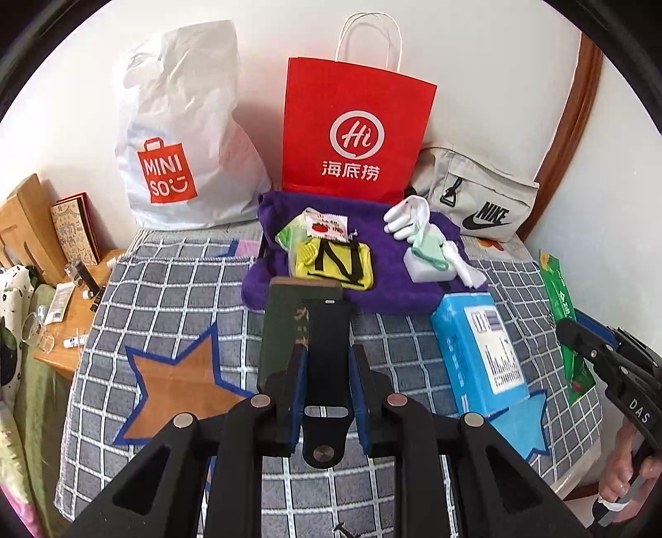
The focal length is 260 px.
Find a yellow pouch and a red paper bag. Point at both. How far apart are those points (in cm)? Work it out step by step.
Yellow pouch: pixel (320, 258), depth: about 33.2 cm
Red paper bag: pixel (355, 122), depth: about 32.5 cm
Offset across the image: about 21.8 cm
Depth offset = 33.2 - 32.5 = 0.7 cm
Straight-line distance = sqrt(offset across the image^2 + depth offset^2) = sqrt(21.8^2 + 0.7^2) = 21.8 cm
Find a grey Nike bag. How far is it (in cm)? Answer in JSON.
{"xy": [481, 198], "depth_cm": 41.9}
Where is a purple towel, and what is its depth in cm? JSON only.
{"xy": [394, 294], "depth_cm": 31.2}
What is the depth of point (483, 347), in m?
0.25
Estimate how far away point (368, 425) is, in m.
0.07
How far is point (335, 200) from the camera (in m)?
0.43
